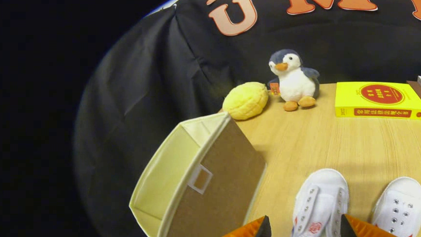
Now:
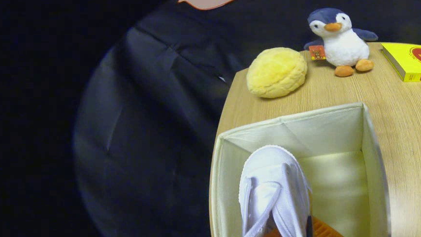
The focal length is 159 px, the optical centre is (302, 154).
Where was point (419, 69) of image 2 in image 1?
[354, 103]
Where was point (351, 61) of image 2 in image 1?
[294, 97]
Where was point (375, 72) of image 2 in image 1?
[317, 108]
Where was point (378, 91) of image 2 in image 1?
[306, 123]
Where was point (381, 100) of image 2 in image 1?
[303, 130]
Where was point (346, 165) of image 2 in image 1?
hidden
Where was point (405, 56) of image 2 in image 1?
[349, 92]
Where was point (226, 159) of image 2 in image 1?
[173, 139]
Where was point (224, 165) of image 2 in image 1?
[170, 142]
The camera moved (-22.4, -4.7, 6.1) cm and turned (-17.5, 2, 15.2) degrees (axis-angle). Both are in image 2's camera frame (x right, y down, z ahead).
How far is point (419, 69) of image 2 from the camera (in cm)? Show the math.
Same point in image 1: (354, 103)
Lens distortion: too large to triangulate
Depth ≈ 26.0 cm
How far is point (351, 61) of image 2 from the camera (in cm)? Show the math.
Same point in image 1: (294, 97)
Lens distortion: too large to triangulate
Depth ≈ 31.7 cm
